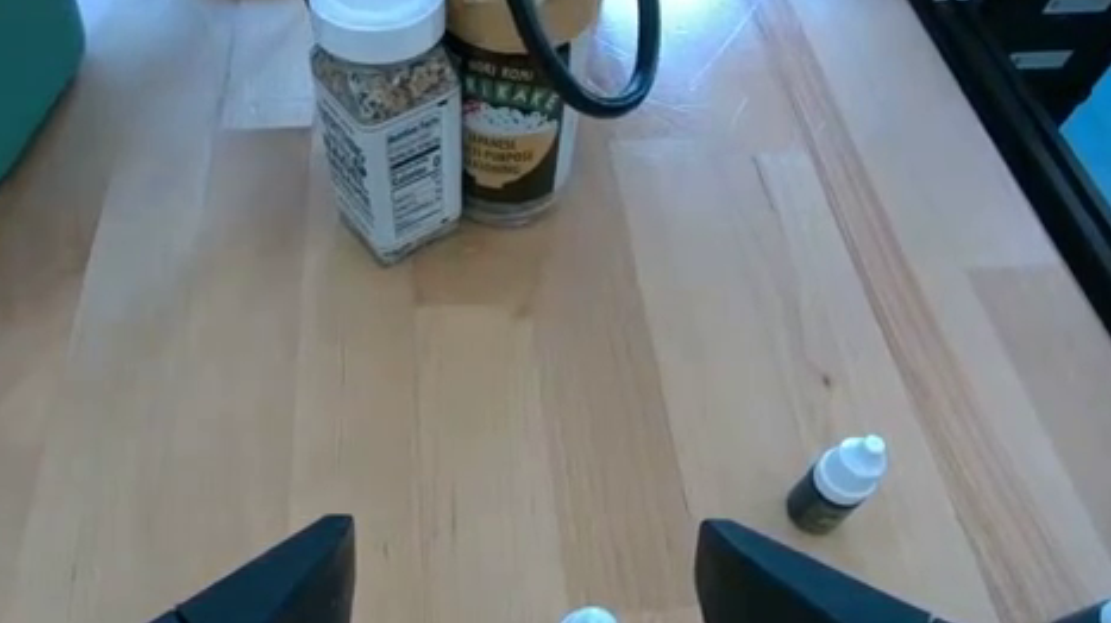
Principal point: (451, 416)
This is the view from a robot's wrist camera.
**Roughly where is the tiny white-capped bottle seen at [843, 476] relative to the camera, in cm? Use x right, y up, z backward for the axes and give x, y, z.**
[12.2, -1.9, -23.9]

